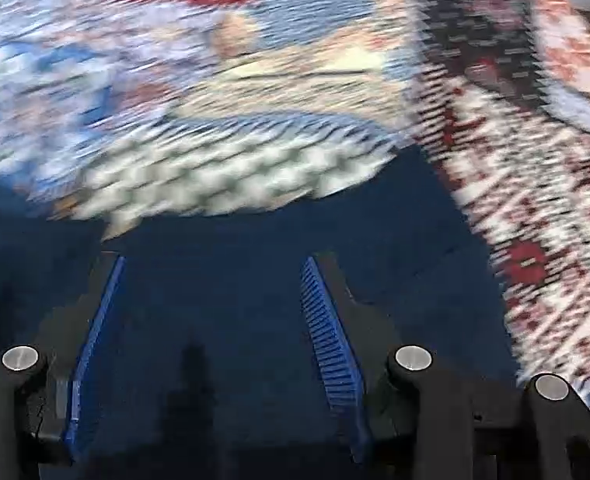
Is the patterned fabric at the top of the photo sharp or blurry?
The patterned fabric looks blurry.
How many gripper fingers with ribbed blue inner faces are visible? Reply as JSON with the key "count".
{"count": 2}
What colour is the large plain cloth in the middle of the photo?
The large plain cloth is dark navy blue.
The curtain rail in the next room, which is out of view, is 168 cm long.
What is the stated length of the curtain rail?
168 cm
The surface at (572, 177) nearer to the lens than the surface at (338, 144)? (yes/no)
no
